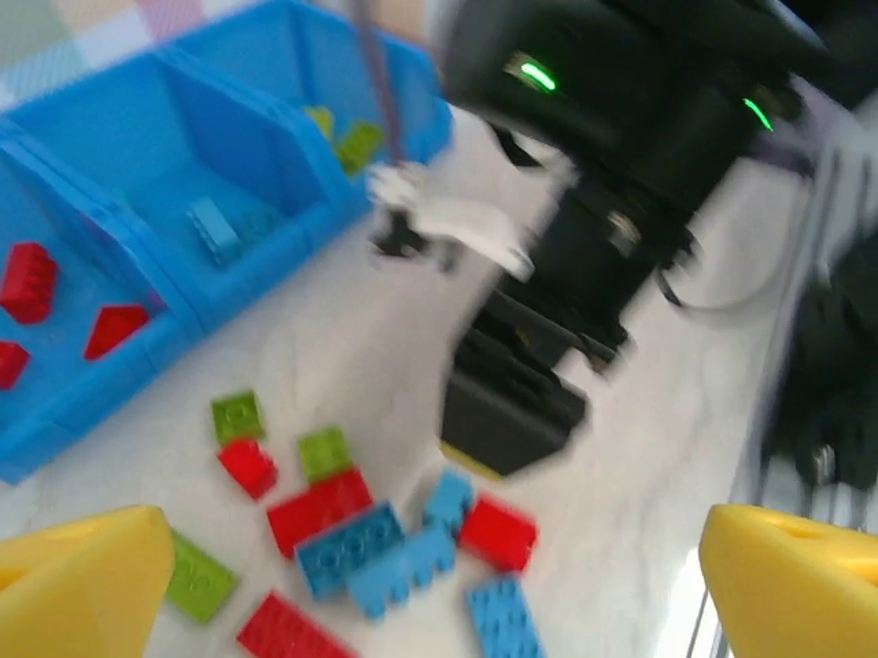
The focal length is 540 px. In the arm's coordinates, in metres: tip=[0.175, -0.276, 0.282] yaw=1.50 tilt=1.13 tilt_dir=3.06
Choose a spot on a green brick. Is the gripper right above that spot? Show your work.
Green brick: pixel (202, 586)
Spot straight below the gripper: below the picture
Error right in the picture ≈ -0.131 m
Error up in the picture ≈ 0.052 m
Picture right, in the arm's axes = (cos(yaw), sin(yaw)) = (cos(1.50), sin(1.50)) = (0.071, 0.997)
Picture up, in the arm's axes = (-sin(yaw), cos(yaw)) = (-0.997, 0.071)
Move = error right × picture right + error up × picture up = -0.131 × (0.071, 0.997) + 0.052 × (-0.997, 0.071) = (-0.061, -0.127) m
Goal = tip + move = (0.175, -0.276) + (-0.061, -0.127) = (0.114, -0.403) m
Distance to move = √((-0.061)² + (-0.127)²) = 0.141 m
Lined up (within 0.02 m)? 0.141 ≥ 0.02, so no
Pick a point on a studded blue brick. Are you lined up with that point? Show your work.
Studded blue brick: pixel (358, 542)
Spot straight below the gripper: below the picture
Error right in the picture ≈ -0.039 m
Error up in the picture ≈ 0.074 m
Picture right, in the arm's axes = (cos(yaw), sin(yaw)) = (cos(1.50), sin(1.50)) = (0.071, 0.997)
Picture up, in the arm's axes = (-sin(yaw), cos(yaw)) = (-0.997, 0.071)
Move = error right × picture right + error up × picture up = -0.039 × (0.071, 0.997) + 0.074 × (-0.997, 0.071) = (-0.077, -0.034) m
Goal = tip + move = (0.175, -0.276) + (-0.077, -0.034) = (0.098, -0.310) m
Distance to move = √((-0.077)² + (-0.034)²) = 0.084 m
Lined up (within 0.02 m)? 0.084 ≥ 0.02, so no
